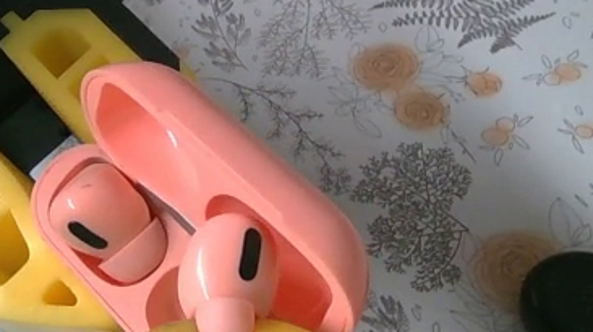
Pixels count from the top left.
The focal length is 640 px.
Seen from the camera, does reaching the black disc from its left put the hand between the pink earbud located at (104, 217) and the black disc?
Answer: yes
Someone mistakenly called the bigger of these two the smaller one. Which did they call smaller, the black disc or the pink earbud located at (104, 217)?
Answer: the black disc
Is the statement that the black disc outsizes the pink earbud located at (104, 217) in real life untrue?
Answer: no
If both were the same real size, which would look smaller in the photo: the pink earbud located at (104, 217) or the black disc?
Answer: the black disc
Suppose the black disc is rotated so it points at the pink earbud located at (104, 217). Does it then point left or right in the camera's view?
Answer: left
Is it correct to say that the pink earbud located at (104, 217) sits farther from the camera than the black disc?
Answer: no
